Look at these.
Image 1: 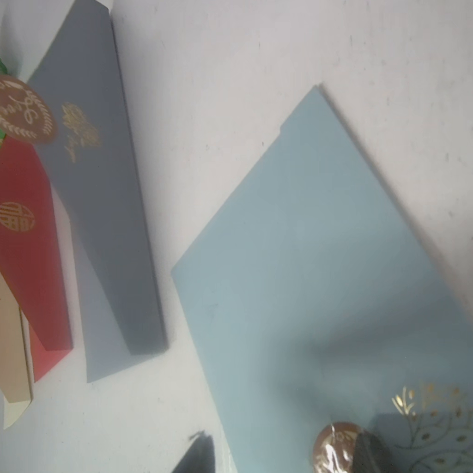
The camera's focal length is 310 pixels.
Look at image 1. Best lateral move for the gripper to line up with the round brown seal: left.
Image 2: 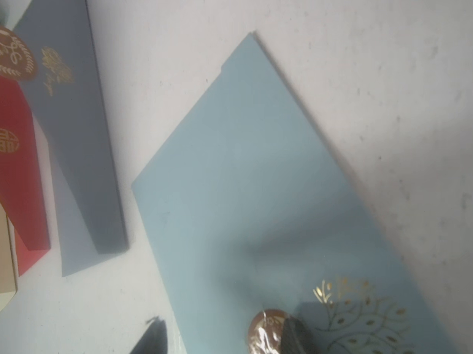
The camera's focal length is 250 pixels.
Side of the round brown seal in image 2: left.
